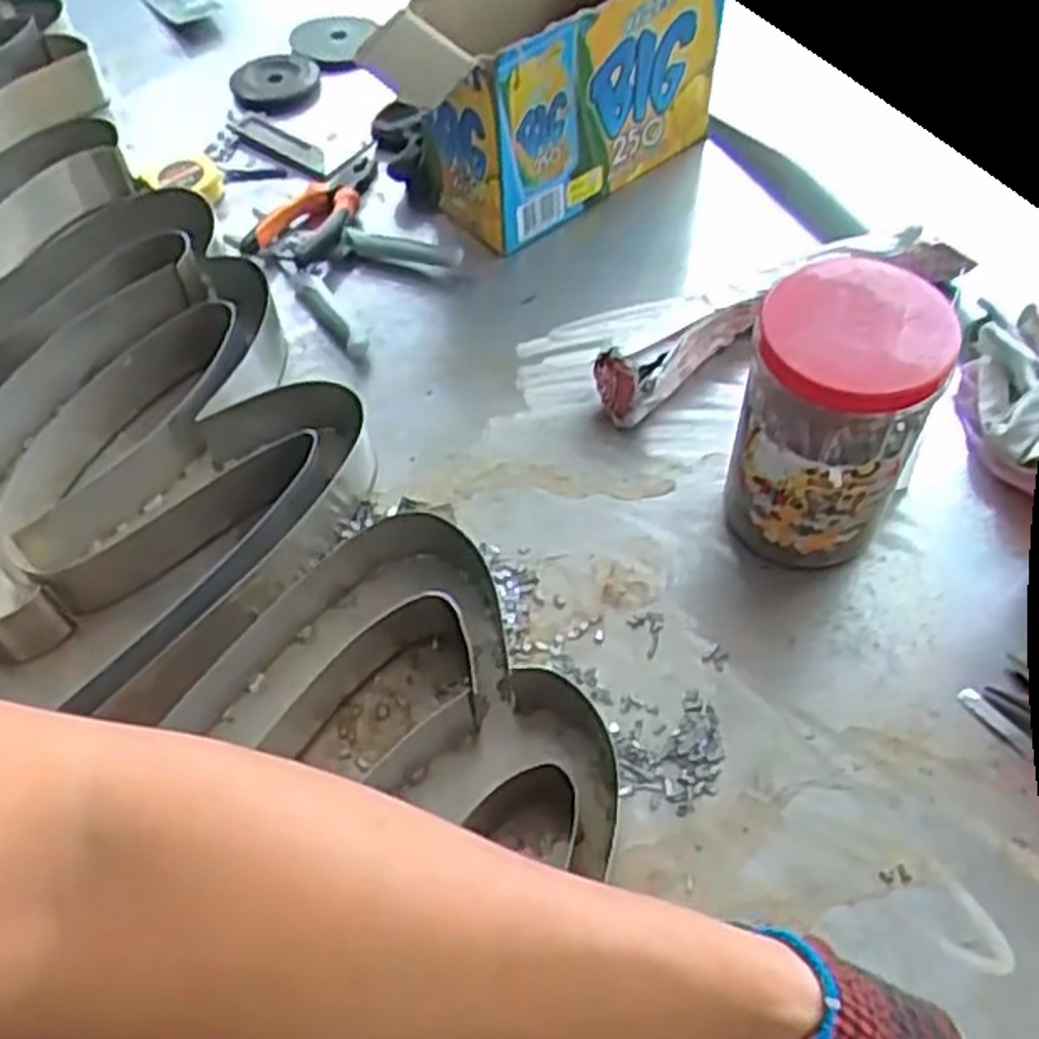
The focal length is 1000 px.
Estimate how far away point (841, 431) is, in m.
0.545
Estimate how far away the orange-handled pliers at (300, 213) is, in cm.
84.7
